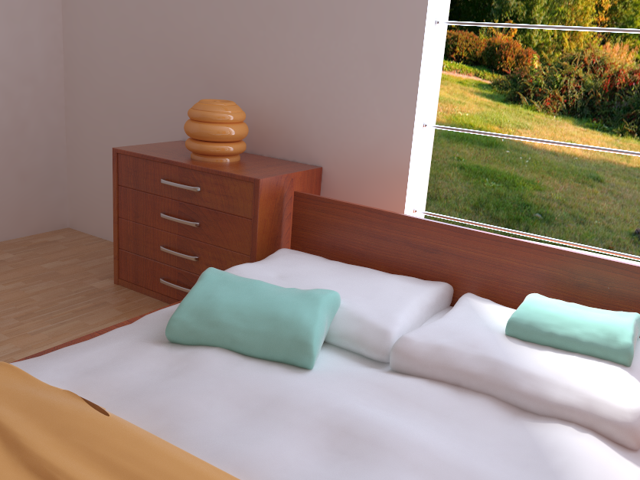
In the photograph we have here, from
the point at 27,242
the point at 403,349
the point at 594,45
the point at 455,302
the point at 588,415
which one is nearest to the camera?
the point at 588,415

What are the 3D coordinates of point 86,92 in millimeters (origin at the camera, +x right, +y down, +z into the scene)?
(-1225, -777, 3534)

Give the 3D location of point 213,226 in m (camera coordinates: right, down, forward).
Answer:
(-0.42, -0.05, 2.65)

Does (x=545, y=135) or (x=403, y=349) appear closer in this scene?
(x=403, y=349)

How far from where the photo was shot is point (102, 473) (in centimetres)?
122

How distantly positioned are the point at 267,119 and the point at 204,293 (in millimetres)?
1248

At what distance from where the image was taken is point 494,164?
444 centimetres

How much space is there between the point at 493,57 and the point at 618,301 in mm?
2655

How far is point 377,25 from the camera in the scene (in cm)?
254

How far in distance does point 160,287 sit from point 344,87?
1.14 m

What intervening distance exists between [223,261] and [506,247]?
1.08m

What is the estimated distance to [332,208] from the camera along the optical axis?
2503 millimetres

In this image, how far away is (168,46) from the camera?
315 cm

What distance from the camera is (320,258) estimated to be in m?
2.40

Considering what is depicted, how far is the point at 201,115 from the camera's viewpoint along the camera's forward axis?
2.67 meters

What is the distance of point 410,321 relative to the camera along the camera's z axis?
1.97m

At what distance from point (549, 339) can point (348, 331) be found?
0.52 m

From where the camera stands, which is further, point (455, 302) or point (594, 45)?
point (594, 45)

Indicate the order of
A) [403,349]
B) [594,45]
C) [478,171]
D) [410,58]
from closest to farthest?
1. [403,349]
2. [410,58]
3. [594,45]
4. [478,171]

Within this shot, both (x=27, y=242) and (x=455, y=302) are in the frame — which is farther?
(x=27, y=242)

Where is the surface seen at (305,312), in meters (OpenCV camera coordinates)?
(-0.04, 0.19, 1.80)

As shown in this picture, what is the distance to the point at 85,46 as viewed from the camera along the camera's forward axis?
3.47m

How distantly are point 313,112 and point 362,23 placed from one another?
1.33ft
